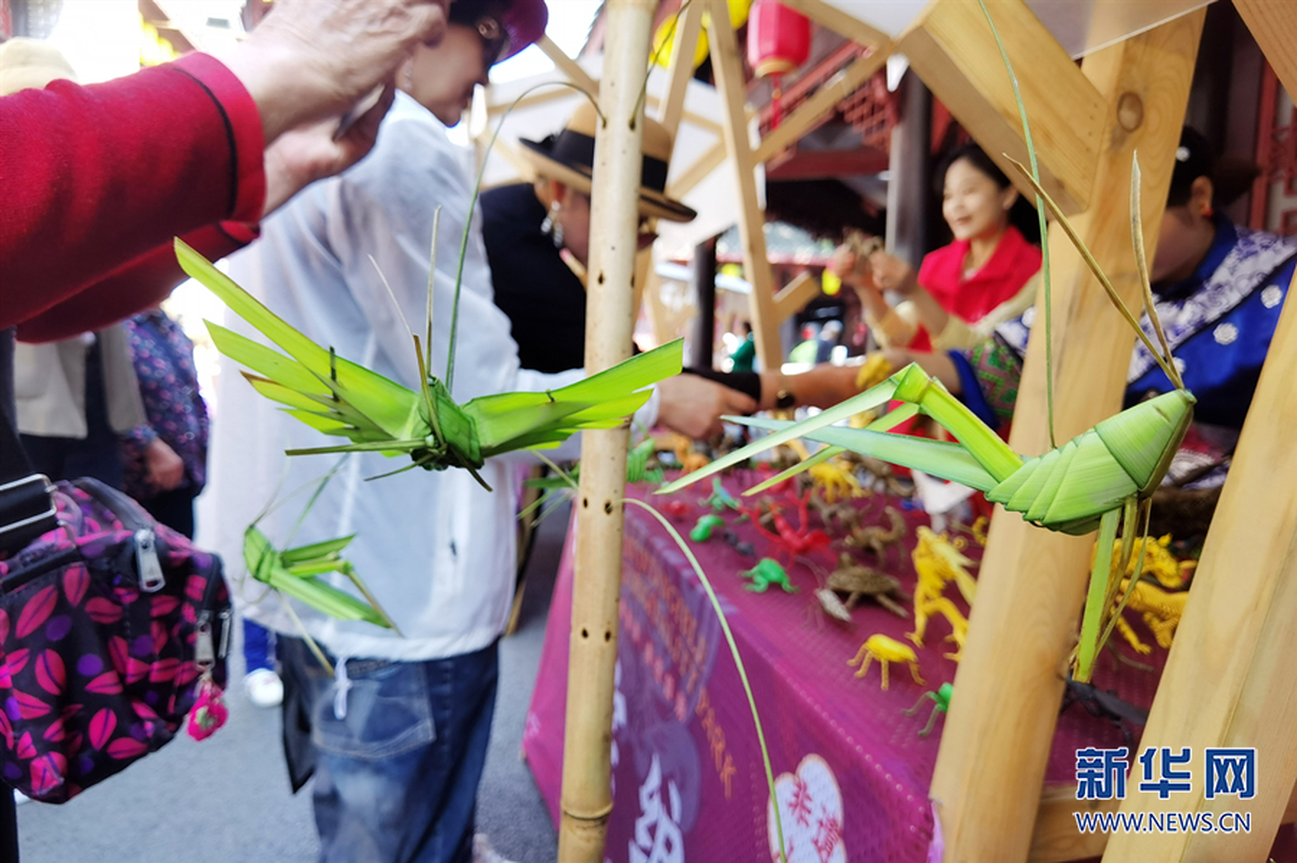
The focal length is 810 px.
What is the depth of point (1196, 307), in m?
0.88
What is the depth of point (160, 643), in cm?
63.8
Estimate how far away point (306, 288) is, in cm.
77.5
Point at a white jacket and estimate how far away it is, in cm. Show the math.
Pixel: (359, 319)
Endpoints: (385, 656), (398, 94)
Size in pixels = √((398 − 385)² + (656 − 94)²) = 562 px
Real size ≈ 55.9 cm
Depth = focal length × real size ÷ size in pixels = 810 × 55.9 ÷ 562 = 80.6 cm
